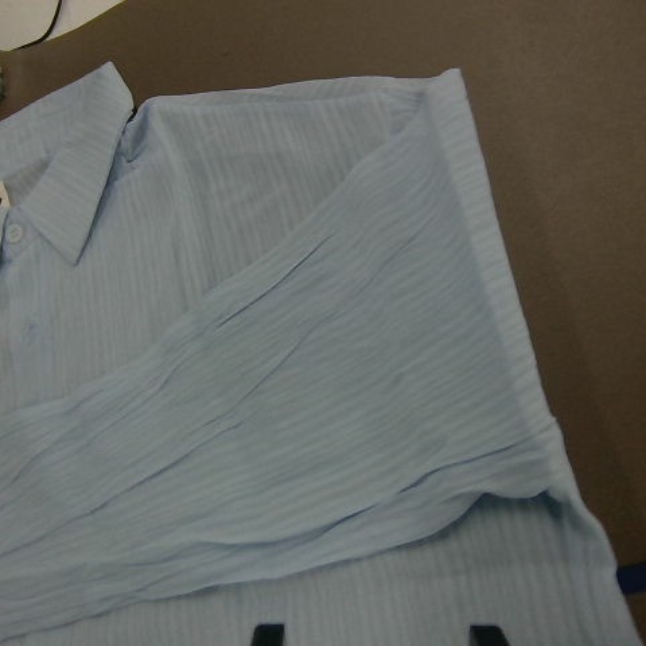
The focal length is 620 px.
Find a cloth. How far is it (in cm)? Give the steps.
Pixel: (275, 377)
Edge pixels: (261, 90), (262, 577)
Size in pixels = sqrt((262 - 261)^2 + (577 - 90)^2) = 487 px
Real size: about 25.7 cm
Depth = focal length * real size / size in pixels = 620 * 25.7 / 487 = 32.7 cm
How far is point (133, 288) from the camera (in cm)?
35.3
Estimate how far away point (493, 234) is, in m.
0.274
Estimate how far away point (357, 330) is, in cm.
29.7
